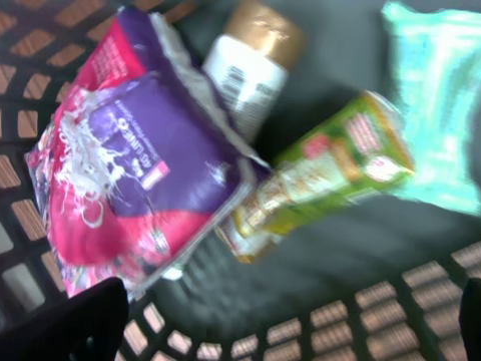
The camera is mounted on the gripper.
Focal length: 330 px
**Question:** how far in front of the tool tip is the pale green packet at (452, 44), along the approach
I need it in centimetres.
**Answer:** About 14.0 cm, forward only.

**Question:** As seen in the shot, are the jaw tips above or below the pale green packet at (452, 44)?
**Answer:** In the shot, the jaw tips are below the pale green packet at (452, 44).

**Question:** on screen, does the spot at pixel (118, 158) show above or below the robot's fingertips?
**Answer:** The spot at pixel (118, 158) appears above the robot's fingertips in the picture.

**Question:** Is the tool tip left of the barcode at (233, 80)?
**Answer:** Nope.

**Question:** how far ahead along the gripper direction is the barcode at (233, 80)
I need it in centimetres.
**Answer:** 13.2 cm in the pointing direction.

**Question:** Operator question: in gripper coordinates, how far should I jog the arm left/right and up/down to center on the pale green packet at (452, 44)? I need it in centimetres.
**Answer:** Go 9.9 cm to the right and 6.1 cm up.

